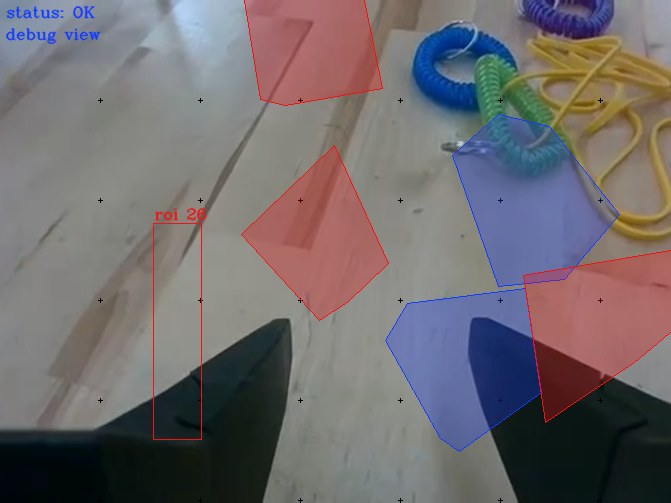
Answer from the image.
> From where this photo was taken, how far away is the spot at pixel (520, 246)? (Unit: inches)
The camera is separated from the spot at pixel (520, 246) by 6.2 inches.
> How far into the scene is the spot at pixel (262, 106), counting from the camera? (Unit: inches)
The distance between the camera and the spot at pixel (262, 106) comes out to 8.2 inches.
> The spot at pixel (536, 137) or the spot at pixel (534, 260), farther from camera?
Of the spot at pixel (536, 137) and the spot at pixel (534, 260), the one sitting further away is the spot at pixel (536, 137).
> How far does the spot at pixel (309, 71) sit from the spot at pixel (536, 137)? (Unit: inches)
The Euclidean distance from the spot at pixel (536, 137) to the spot at pixel (309, 71) measures 4.4 inches.
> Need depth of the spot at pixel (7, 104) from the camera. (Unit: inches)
From the lens, the spot at pixel (7, 104) is about 8.6 inches away.
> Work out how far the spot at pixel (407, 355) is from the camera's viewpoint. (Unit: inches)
The spot at pixel (407, 355) sits 5.3 inches from the camera.
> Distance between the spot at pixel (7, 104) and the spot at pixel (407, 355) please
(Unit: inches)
Taking depth into account, the spot at pixel (7, 104) and the spot at pixel (407, 355) are 8.8 inches apart.
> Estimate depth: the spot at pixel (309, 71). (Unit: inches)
The depth of the spot at pixel (309, 71) is 8.8 inches.
